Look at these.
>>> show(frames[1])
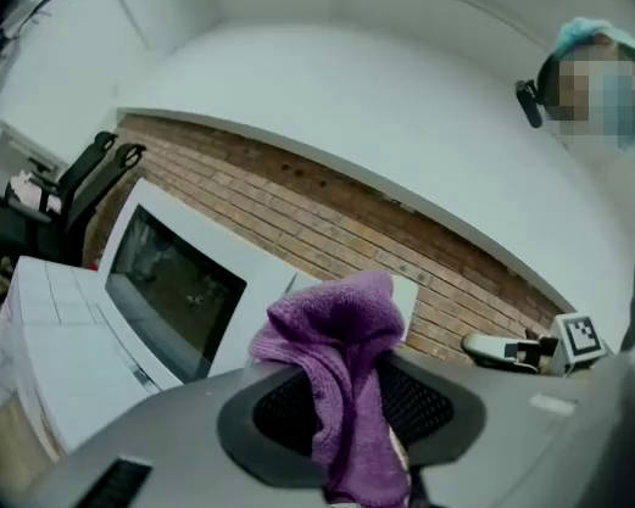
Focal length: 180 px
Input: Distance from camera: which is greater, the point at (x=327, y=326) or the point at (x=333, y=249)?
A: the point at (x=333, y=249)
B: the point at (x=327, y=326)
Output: A: the point at (x=333, y=249)
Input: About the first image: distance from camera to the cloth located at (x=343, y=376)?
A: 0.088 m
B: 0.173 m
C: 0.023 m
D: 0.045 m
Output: A: 0.088 m
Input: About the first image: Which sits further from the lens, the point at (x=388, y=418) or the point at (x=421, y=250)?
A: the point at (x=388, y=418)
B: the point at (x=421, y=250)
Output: B: the point at (x=421, y=250)
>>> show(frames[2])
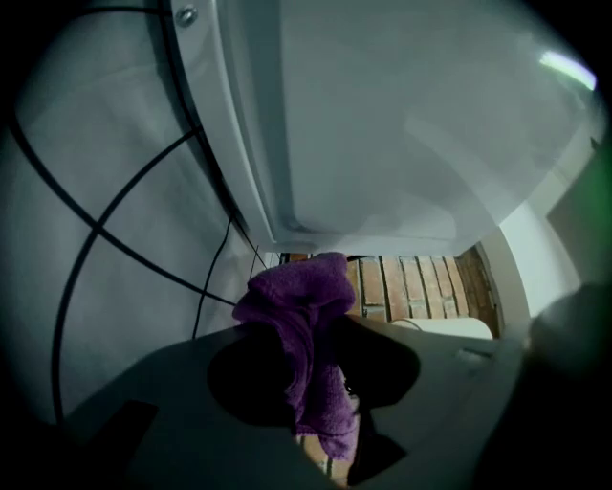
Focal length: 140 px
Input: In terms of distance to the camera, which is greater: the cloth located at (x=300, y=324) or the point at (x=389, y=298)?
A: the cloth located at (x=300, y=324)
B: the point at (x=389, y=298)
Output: B: the point at (x=389, y=298)
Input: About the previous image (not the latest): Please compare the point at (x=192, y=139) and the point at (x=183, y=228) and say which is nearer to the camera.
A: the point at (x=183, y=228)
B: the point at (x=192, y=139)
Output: A: the point at (x=183, y=228)
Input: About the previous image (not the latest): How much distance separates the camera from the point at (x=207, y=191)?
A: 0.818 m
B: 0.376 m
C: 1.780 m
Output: A: 0.818 m
